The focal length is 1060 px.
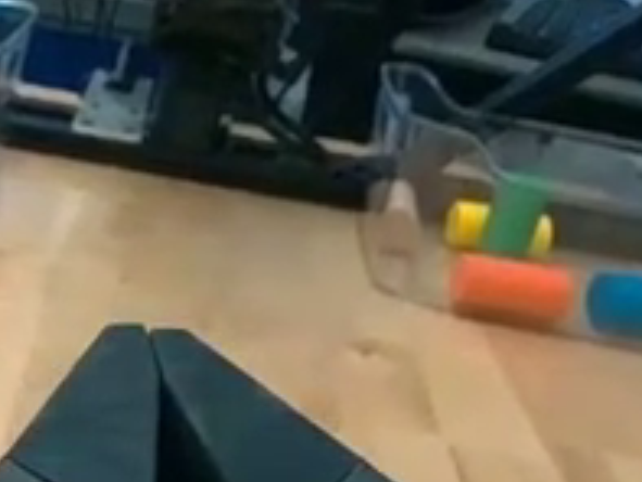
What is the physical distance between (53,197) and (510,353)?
0.281m

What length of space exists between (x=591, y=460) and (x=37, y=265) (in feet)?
0.929

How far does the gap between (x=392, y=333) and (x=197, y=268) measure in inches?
4.41

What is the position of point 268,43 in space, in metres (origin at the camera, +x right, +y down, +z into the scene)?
(-0.038, -0.135, 0.733)

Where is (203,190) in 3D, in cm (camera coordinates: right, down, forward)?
(-8.1, -3.4, 72.4)

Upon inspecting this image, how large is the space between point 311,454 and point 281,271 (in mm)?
552

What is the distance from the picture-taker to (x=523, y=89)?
2.598 feet

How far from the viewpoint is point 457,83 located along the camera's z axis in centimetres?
119.9

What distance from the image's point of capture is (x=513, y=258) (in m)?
0.645

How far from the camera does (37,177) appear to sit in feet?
2.221

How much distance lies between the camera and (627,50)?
2.546 ft

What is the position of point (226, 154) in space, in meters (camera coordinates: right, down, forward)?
(-0.069, -0.061, 0.754)

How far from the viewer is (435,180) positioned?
632mm

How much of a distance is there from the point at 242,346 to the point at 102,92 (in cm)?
34.1

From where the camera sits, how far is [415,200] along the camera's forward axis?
64.1 centimetres

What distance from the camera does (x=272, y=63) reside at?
0.746 meters

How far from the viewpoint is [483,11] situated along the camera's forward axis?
1404mm
